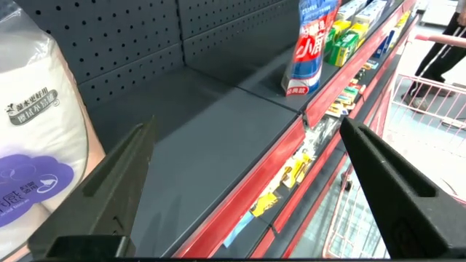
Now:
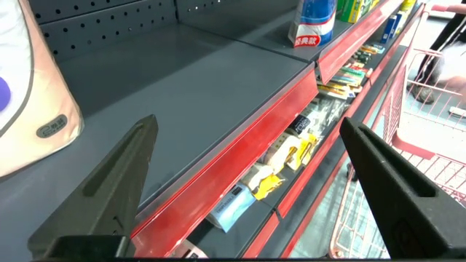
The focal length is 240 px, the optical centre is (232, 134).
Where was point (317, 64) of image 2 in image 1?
[304, 114]
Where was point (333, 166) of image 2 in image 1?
[329, 176]
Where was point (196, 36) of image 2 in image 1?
[201, 80]
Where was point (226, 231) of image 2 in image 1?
[227, 246]
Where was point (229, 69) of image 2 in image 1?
[230, 120]
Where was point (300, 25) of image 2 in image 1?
[291, 80]
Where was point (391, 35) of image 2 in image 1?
[385, 50]
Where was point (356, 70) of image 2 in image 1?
[350, 86]
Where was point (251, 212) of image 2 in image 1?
[249, 227]
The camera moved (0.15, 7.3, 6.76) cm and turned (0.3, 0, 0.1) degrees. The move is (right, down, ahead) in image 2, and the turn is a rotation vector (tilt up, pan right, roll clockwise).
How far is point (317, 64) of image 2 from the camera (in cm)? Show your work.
In image 1: (304, 114)
Lens distortion: small
Corrected for the turn = (304, 114) rotated by (-0.3, 0, -0.1) degrees = (304, 115)
Parallax in y = 115 - 64 = 51 px
Pixels from centre = 115 - 134 = -19 px
Depth = (focal length * move down - pixels from centre * move ahead) / parallax = (240 * 7.3 - (-19) * 6.76) / 51 = (1752 - (-128.44)) / 51 = 1880.44 / 51 = 36.9 cm
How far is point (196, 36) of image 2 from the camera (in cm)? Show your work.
In image 1: (201, 80)
Lens distortion: small
Corrected for the turn = (201, 80) rotated by (-0.3, 0, -0.1) degrees = (201, 81)
Parallax in y = 81 - 36 = 45 px
Pixels from centre = 81 - 134 = -53 px
Depth = (focal length * move down - pixels from centre * move ahead) / parallax = (240 * 7.3 - (-53) * 6.76) / 45 = (1752 - (-358.28)) / 45 = 2110.28 / 45 = 46.9 cm
